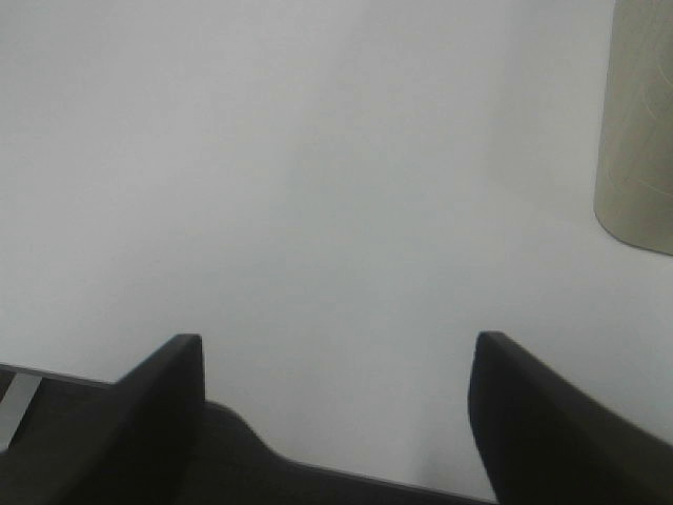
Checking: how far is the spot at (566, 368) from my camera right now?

341mm

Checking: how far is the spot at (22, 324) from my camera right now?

360mm

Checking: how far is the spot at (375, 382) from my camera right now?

337mm

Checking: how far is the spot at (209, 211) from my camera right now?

405mm

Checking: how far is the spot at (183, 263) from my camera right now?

382mm

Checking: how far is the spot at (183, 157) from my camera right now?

432mm

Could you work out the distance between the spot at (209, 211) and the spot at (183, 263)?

46mm

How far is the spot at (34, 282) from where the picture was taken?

376mm

